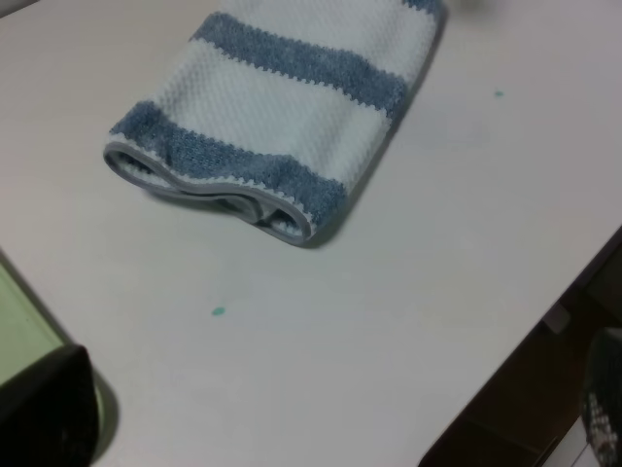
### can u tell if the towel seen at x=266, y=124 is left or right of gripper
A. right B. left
B

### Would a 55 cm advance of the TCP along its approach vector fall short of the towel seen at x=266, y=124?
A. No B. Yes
A

